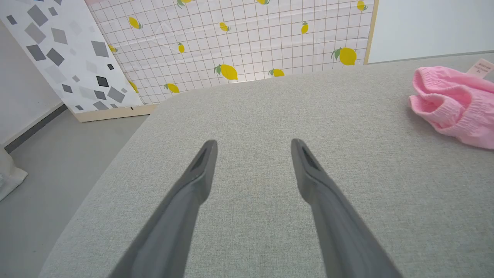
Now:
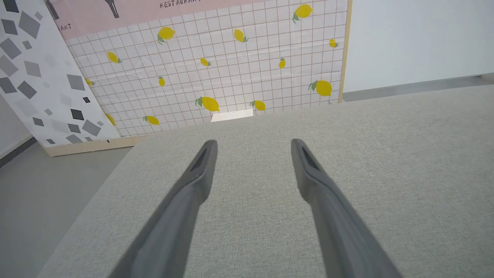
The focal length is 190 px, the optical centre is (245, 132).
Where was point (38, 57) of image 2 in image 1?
[64, 24]
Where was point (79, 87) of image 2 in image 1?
[103, 54]
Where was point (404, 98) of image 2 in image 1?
[435, 60]
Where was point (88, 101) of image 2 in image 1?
[112, 68]
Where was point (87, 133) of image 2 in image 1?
[112, 99]
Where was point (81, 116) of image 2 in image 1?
[106, 83]
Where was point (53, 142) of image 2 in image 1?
[81, 108]
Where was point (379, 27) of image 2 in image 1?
out of view
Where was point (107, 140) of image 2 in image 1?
[131, 107]
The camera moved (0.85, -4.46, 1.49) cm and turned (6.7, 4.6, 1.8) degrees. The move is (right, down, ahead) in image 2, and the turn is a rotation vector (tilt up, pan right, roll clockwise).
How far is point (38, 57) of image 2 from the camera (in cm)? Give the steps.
Match in image 1: (64, 24)
Lens distortion: too large to triangulate
Estimated depth ≈ 83.5 cm
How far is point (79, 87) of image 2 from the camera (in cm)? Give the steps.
Match in image 1: (103, 54)
Lens distortion: too large to triangulate
Estimated depth ≈ 92.5 cm
